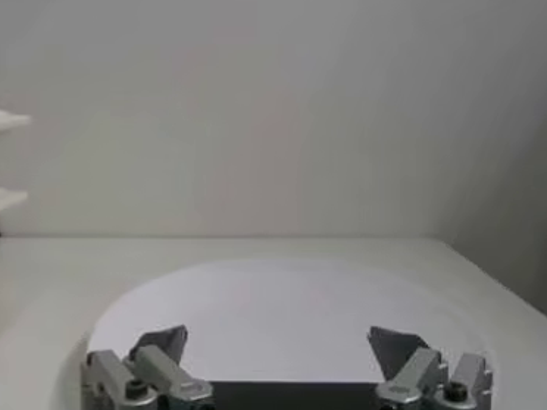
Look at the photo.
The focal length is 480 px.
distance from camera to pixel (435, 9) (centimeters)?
It's 62.4 cm away.
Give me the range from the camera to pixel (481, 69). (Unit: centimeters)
About 65.2 cm from the camera.
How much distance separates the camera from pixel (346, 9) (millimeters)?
Approximately 612 mm.
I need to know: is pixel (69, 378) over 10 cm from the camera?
Yes
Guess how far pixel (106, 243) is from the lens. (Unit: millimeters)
About 645 mm from the camera.
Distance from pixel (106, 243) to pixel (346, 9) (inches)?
17.1 in
